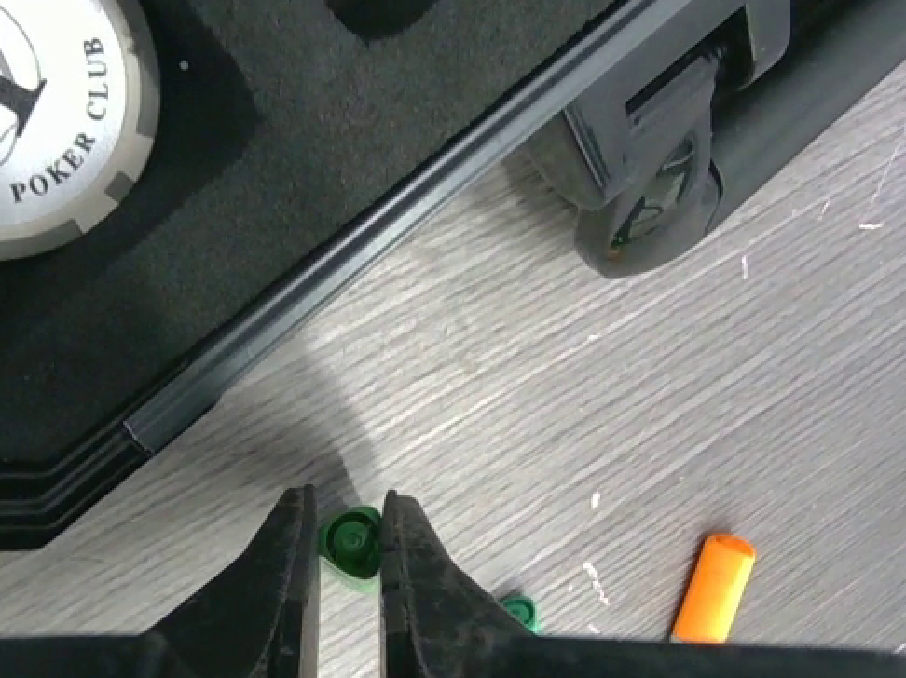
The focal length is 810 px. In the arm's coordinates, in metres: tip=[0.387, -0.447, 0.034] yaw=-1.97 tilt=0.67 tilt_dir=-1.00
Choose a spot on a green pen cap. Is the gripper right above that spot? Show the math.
Green pen cap: pixel (351, 541)
Spot straight below the gripper: (322, 485)
Offset right in the picture ~ 0.003 m
Offset up in the picture ~ -0.011 m
Picture right, in the arm's axes = (cos(yaw), sin(yaw)) = (cos(-1.97), sin(-1.97)) = (-0.389, -0.921)
Picture up, in the arm's axes = (-sin(yaw), cos(yaw)) = (0.921, -0.389)
Move = offset right * picture right + offset up * picture up = 0.003 * (-0.389, -0.921) + (-0.011) * (0.921, -0.389) = (-0.011, 0.002) m
New position = tip + move = (0.387, -0.447) + (-0.011, 0.002) = (0.376, -0.445) m
Length of the move = sqrt((-0.011)**2 + 0.002**2) = 0.011 m
Lined up (within 0.02 m)? 0.011 < 0.02, so yes
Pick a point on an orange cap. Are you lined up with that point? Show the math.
Orange cap: pixel (711, 587)
Spot straight below the gripper: (322, 485)
Offset right in the picture ~ 0.105 m
Offset up in the picture ~ -0.047 m
Picture right, in the arm's axes = (cos(yaw), sin(yaw)) = (cos(-1.97), sin(-1.97)) = (-0.389, -0.921)
Picture up, in the arm's axes = (-sin(yaw), cos(yaw)) = (0.921, -0.389)
Move = offset right * picture right + offset up * picture up = 0.105 * (-0.389, -0.921) + (-0.047) * (0.921, -0.389) = (-0.084, -0.078) m
New position = tip + move = (0.387, -0.447) + (-0.084, -0.078) = (0.303, -0.525) m
Length of the move = sqrt((-0.084)**2 + (-0.078)**2) = 0.115 m
Lined up (within 0.02 m)? 0.115 >= 0.02, so no
